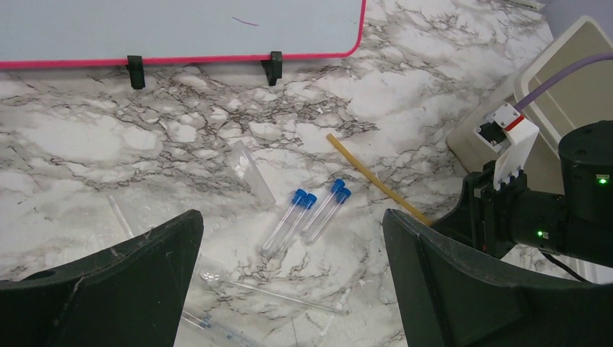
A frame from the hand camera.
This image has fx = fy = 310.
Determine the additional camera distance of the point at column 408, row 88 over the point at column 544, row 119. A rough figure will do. 0.15 m
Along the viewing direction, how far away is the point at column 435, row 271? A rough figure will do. 0.09 m
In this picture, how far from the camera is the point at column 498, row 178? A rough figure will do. 0.31 m
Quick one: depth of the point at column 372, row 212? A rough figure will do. 0.40 m
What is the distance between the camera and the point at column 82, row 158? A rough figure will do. 0.30 m
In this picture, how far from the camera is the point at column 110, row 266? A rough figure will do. 0.08 m
